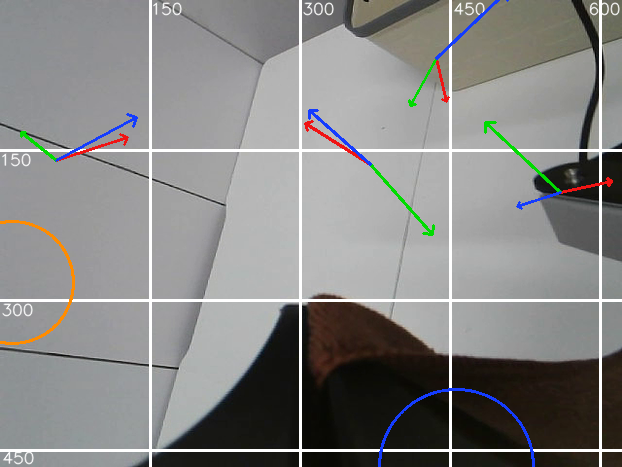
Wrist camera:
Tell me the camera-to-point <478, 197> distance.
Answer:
Its depth is about 66.7cm.
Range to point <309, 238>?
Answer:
Approximately 92.4cm.
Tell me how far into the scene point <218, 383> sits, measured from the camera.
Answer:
Somewhere near 100.5cm.
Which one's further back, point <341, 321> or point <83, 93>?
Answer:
Point <83, 93> is the more distant one.
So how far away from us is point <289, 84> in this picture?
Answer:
Estimated at 115.8cm.
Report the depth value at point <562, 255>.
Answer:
It's about 55.7cm away.
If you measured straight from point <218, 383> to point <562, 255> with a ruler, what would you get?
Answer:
The distance is about 72.5cm.
